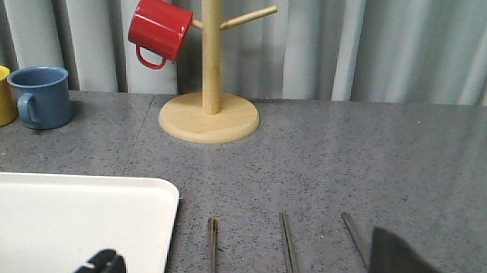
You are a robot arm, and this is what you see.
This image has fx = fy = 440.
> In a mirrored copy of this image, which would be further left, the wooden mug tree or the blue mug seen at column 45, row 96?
the wooden mug tree
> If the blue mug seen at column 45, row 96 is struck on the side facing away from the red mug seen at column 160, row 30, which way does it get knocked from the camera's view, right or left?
right
